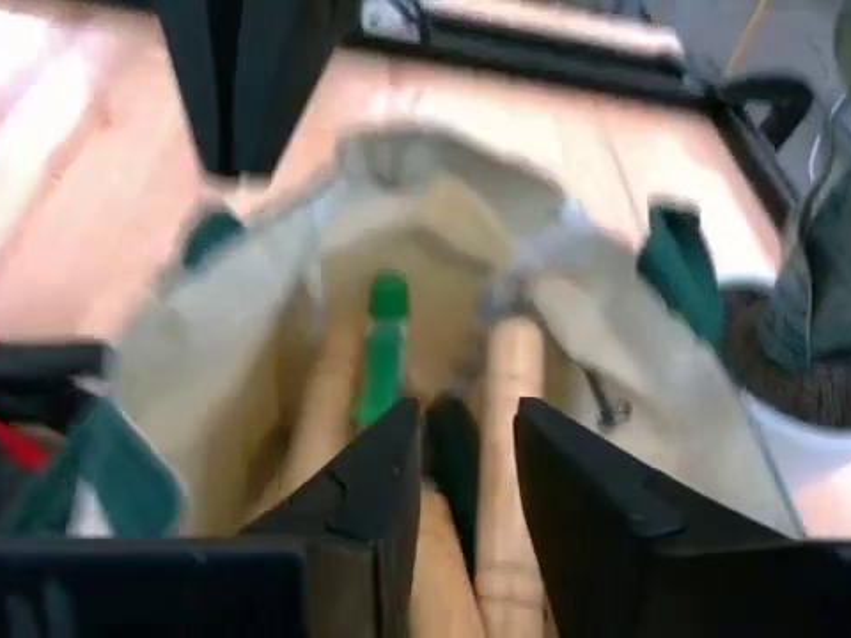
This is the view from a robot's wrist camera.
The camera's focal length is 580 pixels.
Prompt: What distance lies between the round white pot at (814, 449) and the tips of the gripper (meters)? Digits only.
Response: 0.185

